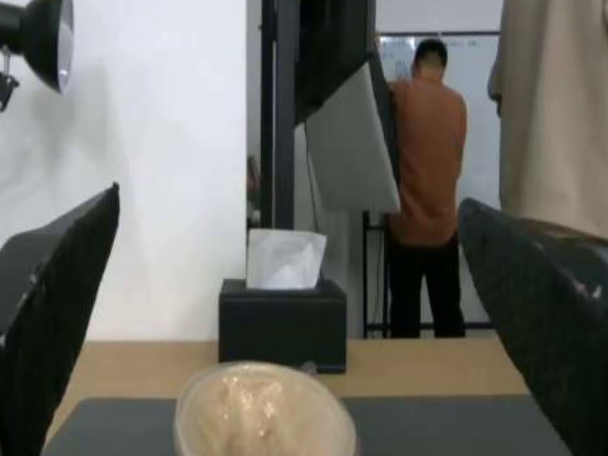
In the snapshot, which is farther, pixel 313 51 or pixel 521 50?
pixel 521 50

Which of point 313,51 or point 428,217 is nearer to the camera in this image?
point 313,51

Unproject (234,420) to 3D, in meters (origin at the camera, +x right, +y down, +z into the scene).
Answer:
(-0.070, 0.144, 0.439)

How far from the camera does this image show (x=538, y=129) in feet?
3.984

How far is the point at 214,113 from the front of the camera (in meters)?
0.822

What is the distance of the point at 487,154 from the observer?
10.392 ft

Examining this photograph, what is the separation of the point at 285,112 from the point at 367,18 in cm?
24.6

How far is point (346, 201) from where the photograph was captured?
2.176 metres

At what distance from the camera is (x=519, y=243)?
0.373ft

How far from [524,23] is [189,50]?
1.005 m

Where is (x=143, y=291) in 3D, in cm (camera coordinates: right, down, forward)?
(-30.3, 8.9, 80.7)

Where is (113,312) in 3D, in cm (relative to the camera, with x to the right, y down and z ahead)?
(-35.9, 12.0, 79.9)

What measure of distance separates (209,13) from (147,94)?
0.163m

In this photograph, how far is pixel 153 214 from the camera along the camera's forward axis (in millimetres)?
808

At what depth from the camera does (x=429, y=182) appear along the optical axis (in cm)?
246.2

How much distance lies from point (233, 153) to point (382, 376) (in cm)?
39.8

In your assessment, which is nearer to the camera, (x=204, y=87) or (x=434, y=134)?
(x=204, y=87)

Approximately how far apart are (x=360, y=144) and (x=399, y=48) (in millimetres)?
1162

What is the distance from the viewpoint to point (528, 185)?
1.237 meters

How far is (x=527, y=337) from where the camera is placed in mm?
114

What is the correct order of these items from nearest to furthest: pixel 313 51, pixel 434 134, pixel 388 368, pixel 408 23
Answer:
1. pixel 388 368
2. pixel 313 51
3. pixel 434 134
4. pixel 408 23

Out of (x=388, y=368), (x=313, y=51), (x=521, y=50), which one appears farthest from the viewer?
(x=521, y=50)

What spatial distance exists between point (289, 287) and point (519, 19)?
1.038m
